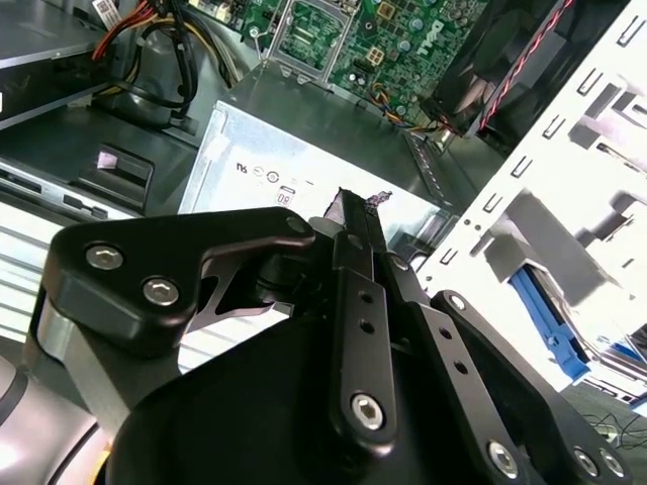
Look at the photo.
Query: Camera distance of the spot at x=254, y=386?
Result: 68 mm.
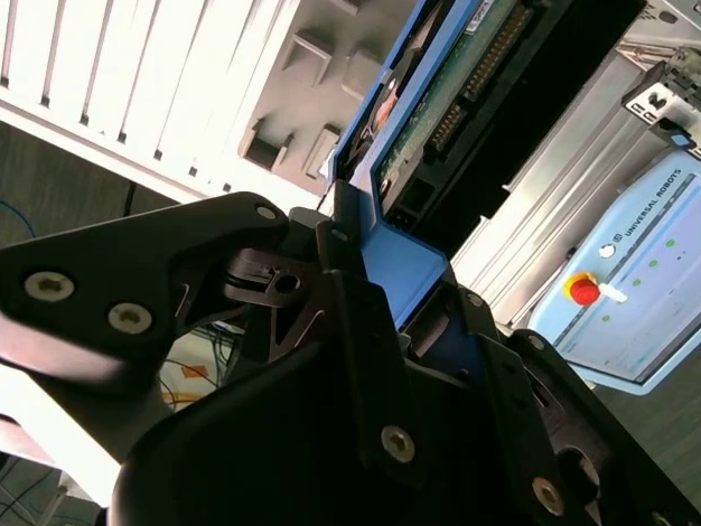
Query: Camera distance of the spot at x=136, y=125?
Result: 462 mm.
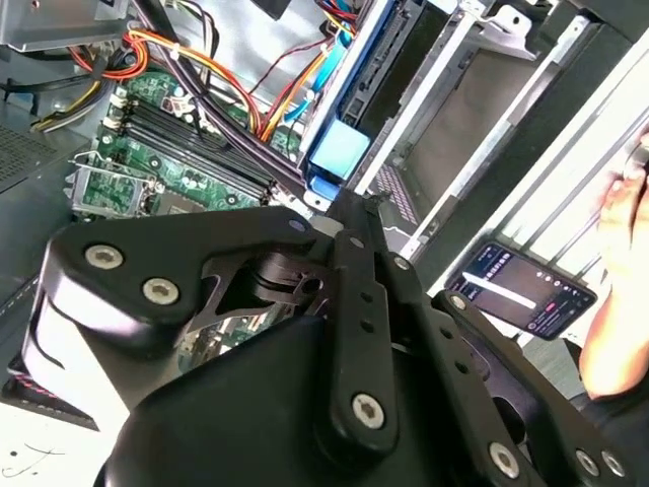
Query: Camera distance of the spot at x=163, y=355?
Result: 72 mm.
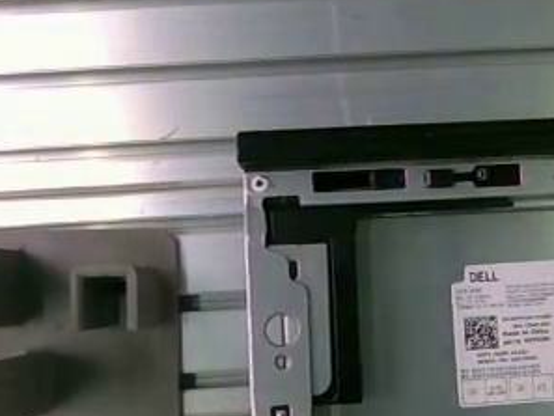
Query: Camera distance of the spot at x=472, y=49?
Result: 381 mm.
